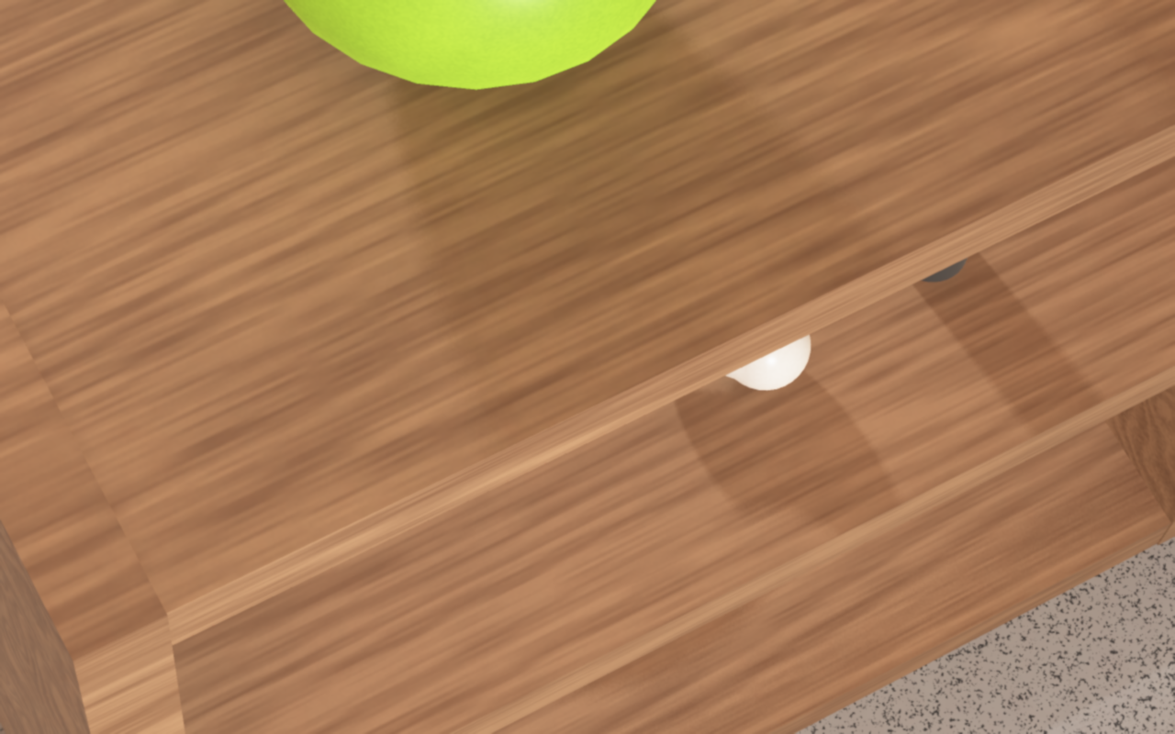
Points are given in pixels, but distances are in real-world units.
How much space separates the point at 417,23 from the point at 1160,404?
0.38 m

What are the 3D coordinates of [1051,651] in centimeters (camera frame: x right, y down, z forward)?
(12.6, 7.7, 86.7)

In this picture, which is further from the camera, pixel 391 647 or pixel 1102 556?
pixel 1102 556

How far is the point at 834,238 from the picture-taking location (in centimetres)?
54.7

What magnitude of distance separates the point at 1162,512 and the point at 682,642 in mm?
137

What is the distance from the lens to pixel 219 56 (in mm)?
552

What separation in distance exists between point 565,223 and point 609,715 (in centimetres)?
31.1

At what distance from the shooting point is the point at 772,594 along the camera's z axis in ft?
2.79

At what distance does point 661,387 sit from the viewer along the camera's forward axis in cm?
54.1

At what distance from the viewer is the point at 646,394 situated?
0.54 m

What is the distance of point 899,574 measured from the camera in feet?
2.80

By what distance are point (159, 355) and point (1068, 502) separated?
39.4 centimetres

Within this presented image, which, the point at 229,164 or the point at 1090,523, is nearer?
the point at 229,164

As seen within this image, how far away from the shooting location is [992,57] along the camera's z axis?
56.3 cm

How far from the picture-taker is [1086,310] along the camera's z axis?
71.7 cm

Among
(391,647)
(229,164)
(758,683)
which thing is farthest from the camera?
(758,683)

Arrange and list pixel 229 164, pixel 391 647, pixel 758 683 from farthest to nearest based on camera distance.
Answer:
pixel 758 683 → pixel 391 647 → pixel 229 164

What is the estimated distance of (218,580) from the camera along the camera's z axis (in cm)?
51.5

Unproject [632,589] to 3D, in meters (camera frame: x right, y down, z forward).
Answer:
(0.009, 0.047, 0.683)

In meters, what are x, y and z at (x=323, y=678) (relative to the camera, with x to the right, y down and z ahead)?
(-0.055, 0.065, 0.671)

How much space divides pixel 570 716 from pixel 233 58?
320 mm

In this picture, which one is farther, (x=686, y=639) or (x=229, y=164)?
(x=686, y=639)
